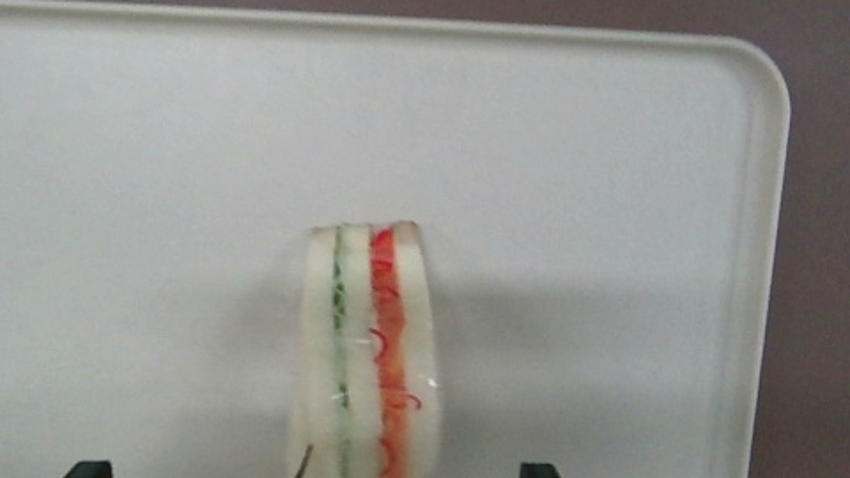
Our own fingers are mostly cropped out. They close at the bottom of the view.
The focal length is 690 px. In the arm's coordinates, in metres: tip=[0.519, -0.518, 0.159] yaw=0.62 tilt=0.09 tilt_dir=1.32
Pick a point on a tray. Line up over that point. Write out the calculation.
Tray: pixel (68, 264)
Spot straight below the gripper: (321, 366)
Error right in the image ≈ -0.110 m
Error up in the image ≈ 0.034 m
Image right, in the arm's axes = (cos(yaw), sin(yaw)) = (cos(0.62), sin(0.62)) = (0.814, 0.581)
Image up, in the arm's axes = (-sin(yaw), cos(yaw)) = (-0.581, 0.814)
Move = error right * image right + error up * image up = -0.110 * (0.814, 0.581) + 0.034 * (-0.581, 0.814) = (-0.109, -0.036) m
New position = tip + move = (0.519, -0.518) + (-0.109, -0.036) = (0.410, -0.554) m
Length of the move = sqrt((-0.109)^2 + (-0.036)^2) = 0.115 m
Already lined up (within 0.02 m)? 0.115 >= 0.02, so no
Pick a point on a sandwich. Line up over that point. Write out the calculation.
Sandwich: pixel (365, 424)
Spot straight below the gripper: (321, 366)
Error right in the image ≈ 0.015 m
Error up in the image ≈ -0.018 m
Image right, in the arm's axes = (cos(yaw), sin(yaw)) = (cos(0.62), sin(0.62)) = (0.814, 0.581)
Image up, in the arm's axes = (-sin(yaw), cos(yaw)) = (-0.581, 0.814)
Move = error right * image right + error up * image up = 0.015 * (0.814, 0.581) + (-0.018) * (-0.581, 0.814) = (0.023, -0.006) m
New position = tip + move = (0.519, -0.518) + (0.023, -0.006) = (0.542, -0.524) m
Length of the move = sqrt(0.023^2 + (-0.006)^2) = 0.024 m
Already lined up (within 0.02 m)? 0.024 >= 0.02, so no
